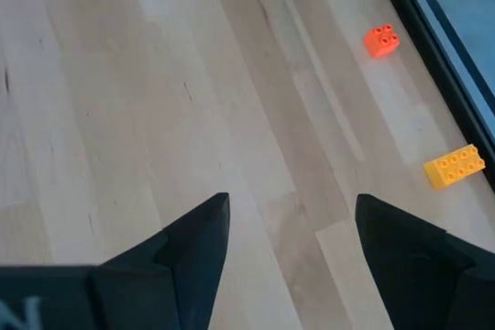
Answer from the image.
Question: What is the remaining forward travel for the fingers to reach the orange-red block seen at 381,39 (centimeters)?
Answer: 31.3 cm

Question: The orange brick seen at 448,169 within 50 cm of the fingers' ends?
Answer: yes

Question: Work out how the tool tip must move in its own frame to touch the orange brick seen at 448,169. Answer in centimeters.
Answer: 20.8 cm to the right, 7.0 cm down, 22.5 cm forward

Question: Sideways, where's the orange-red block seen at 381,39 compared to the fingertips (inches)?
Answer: 5.6 in to the right

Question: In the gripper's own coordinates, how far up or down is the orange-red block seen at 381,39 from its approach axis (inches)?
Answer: 2.9 in up

